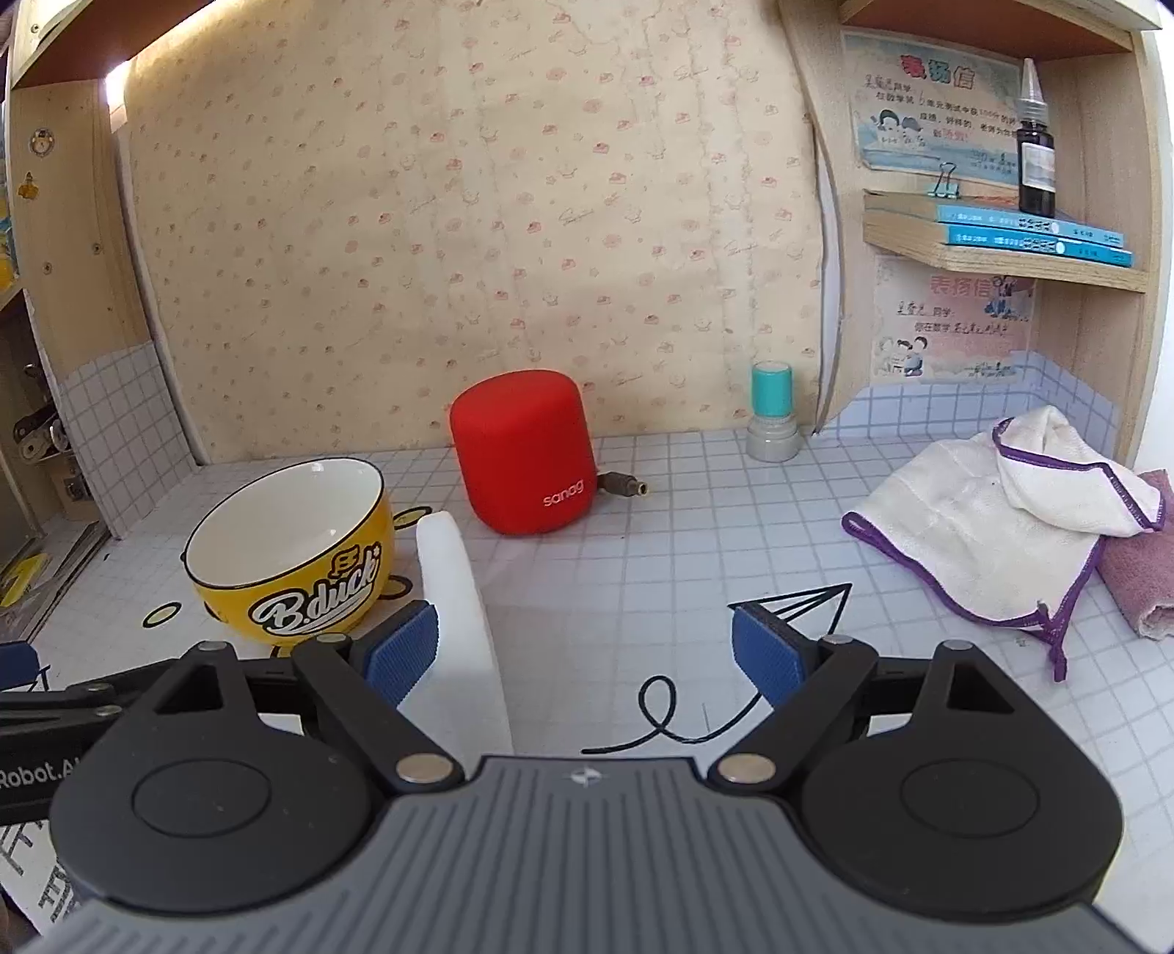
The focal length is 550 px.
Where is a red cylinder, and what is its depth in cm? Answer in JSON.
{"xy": [519, 425], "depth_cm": 27.7}
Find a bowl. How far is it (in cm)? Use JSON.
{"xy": [295, 584], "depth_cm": 19.9}
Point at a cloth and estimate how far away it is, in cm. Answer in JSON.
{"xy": [1000, 518], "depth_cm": 23.6}
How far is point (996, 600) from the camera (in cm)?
19.8
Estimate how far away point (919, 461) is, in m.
0.29
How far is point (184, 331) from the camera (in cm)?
39.5
